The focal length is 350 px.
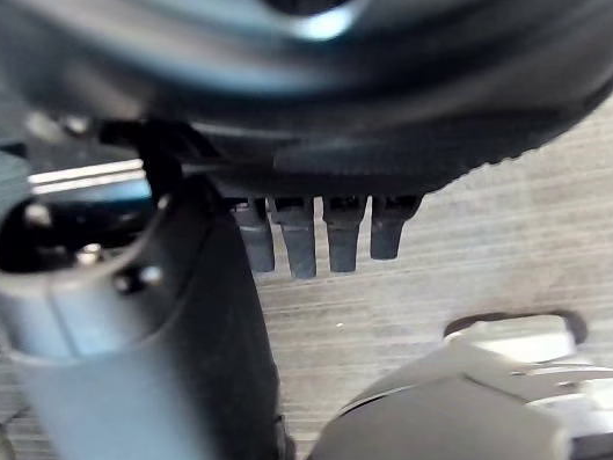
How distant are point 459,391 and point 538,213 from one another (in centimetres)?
58.7

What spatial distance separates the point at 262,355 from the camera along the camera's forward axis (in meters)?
0.07

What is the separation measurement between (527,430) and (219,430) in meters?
0.07

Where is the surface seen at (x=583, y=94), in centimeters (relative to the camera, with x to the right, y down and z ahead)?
(4.6, -2.2, 5.6)

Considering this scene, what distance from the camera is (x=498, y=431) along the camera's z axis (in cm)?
7.7

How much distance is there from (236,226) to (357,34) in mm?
39

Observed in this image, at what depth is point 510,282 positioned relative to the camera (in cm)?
57.9

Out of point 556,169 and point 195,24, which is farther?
point 556,169

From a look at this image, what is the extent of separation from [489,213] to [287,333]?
0.44 m

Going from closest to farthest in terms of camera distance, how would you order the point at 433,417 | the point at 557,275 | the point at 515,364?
the point at 433,417, the point at 515,364, the point at 557,275

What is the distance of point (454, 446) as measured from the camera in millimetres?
72

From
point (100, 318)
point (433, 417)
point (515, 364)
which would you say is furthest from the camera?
point (515, 364)

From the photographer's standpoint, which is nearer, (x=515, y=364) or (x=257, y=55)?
(x=257, y=55)

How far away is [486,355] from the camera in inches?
6.58

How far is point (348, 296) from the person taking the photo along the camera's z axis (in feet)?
2.17

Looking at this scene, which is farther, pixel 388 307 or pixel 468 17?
pixel 388 307

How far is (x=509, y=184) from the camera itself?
0.58 m

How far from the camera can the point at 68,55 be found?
1.84 inches

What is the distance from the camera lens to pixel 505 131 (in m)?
0.06

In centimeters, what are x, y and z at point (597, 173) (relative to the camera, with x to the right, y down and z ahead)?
(47.1, -9.2, 54.8)

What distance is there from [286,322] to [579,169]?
581mm

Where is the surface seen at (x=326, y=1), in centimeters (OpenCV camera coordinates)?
(0.2, -2.8, 4.4)

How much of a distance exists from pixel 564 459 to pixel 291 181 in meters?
0.08
